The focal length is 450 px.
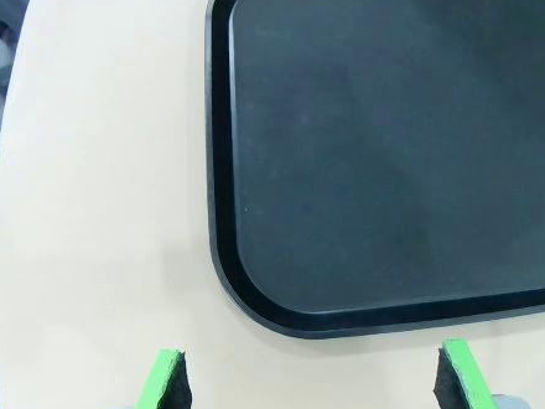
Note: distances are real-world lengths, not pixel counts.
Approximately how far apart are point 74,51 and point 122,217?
13.8 cm

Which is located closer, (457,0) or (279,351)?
(279,351)

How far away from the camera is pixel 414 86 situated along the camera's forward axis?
10.81 inches

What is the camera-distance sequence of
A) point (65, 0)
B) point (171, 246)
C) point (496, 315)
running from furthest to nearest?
point (65, 0) → point (171, 246) → point (496, 315)

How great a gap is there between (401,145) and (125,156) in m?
0.176

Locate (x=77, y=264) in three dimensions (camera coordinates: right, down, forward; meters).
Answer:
(-0.127, 0.037, 0.270)

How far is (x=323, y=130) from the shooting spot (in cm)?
27.2

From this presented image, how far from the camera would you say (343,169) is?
266 mm

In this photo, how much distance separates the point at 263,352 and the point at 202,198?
9.9 centimetres

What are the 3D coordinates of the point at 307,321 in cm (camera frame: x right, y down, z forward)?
(1.9, 6.6, 24.5)

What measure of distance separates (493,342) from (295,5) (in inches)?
10.15

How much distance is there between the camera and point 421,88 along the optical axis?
0.898 ft

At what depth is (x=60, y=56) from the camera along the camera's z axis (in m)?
0.305

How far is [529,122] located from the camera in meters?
0.265

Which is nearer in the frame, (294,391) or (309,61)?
(294,391)

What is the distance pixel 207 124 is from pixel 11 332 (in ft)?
0.637

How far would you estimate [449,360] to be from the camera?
11.4 cm

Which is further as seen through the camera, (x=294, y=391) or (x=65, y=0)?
(x=65, y=0)

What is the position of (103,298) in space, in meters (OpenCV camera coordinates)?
(-0.107, 0.057, 0.265)

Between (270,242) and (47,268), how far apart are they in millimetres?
151

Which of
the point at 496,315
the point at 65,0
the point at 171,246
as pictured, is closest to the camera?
the point at 496,315

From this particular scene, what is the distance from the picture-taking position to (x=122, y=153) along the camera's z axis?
0.930 ft

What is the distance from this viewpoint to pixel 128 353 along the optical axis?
0.257m
